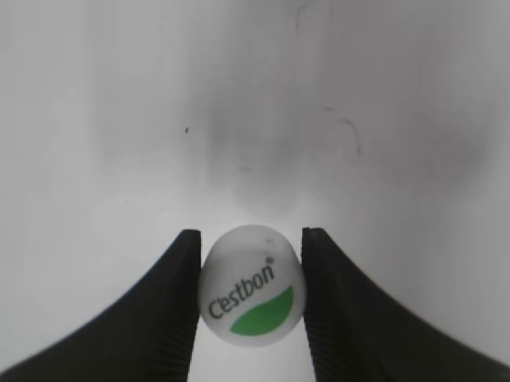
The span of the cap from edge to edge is 1.1 inches.
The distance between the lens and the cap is 4.1 inches.
